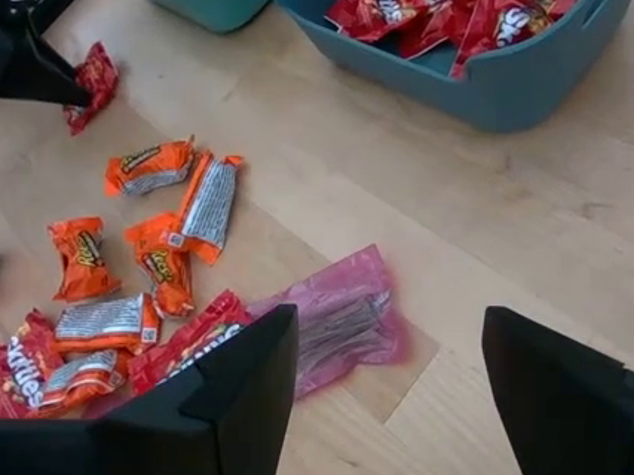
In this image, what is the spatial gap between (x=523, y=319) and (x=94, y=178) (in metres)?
0.385

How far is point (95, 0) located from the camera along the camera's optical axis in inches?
21.06

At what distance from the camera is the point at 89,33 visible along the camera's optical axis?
1.668 ft

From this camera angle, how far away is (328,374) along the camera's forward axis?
0.815 feet

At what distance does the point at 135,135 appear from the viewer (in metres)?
0.403

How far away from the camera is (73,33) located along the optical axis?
523 mm

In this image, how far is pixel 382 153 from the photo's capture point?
0.296 metres

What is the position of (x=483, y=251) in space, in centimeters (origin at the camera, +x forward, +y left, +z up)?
(24.4, -8.7, -0.7)

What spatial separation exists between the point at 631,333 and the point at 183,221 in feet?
0.824

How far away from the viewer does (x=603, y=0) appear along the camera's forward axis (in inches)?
8.13

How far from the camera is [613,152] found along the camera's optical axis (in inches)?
9.31

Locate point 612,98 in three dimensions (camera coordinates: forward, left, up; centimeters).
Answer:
(24.8, -16.0, 7.5)

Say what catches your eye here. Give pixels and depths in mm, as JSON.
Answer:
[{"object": "mauve packet", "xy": [339, 324], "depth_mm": 257}]

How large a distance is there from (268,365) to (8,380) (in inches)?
12.68

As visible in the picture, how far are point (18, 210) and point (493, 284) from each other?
39.6 cm

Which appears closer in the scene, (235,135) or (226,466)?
(226,466)

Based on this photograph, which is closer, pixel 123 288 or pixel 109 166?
pixel 123 288

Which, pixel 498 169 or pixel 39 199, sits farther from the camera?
pixel 39 199
